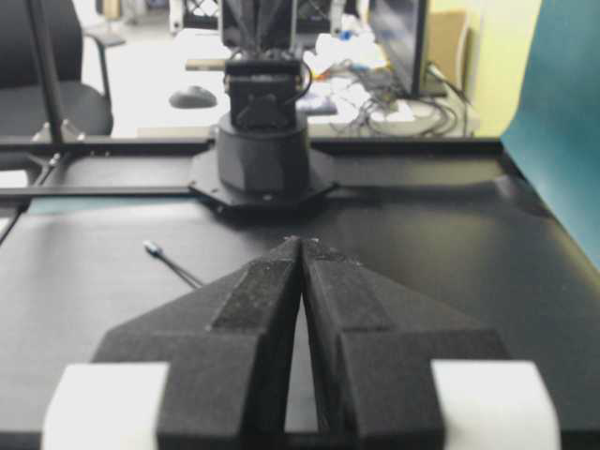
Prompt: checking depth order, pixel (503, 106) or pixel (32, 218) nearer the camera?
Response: Pixel (32, 218)

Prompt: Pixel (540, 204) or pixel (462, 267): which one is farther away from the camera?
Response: Pixel (540, 204)

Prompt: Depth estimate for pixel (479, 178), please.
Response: 82.7 cm

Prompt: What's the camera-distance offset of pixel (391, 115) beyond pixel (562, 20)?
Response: 37.7 cm

